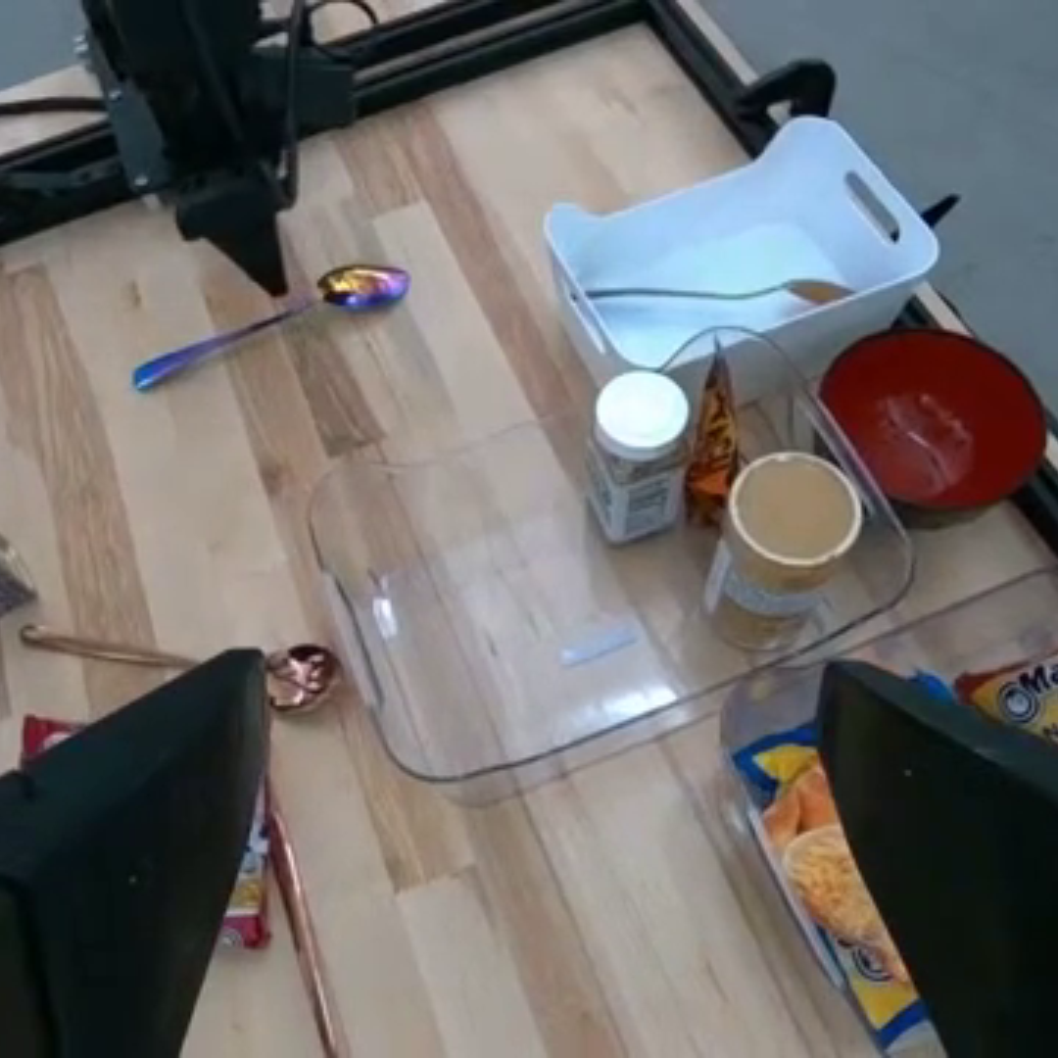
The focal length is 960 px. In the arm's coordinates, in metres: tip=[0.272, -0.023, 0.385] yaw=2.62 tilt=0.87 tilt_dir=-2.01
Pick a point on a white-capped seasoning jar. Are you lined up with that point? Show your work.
White-capped seasoning jar: pixel (645, 412)
Where the gripper would land, going straight down: (566, 978)
Offset right in the picture ≈ 0.051 m
Offset up in the picture ≈ 0.243 m
Picture right, in the arm's axes = (cos(yaw), sin(yaw)) = (cos(2.62), sin(2.62)) = (-0.867, 0.498)
Picture up, in the arm's axes = (-sin(yaw), cos(yaw)) = (-0.498, -0.867)
Move = offset right * picture right + offset up * picture up = 0.051 * (-0.867, 0.498) + 0.243 * (-0.498, -0.867) = (-0.165, -0.185) m
Goal = tip + move = (0.272, -0.023) + (-0.165, -0.185) = (0.107, -0.208) m
Distance to move = sqrt((-0.165)^2 + (-0.185)^2) = 0.248 m
Lined up (within 0.02 m)? 0.248 >= 0.02, so no
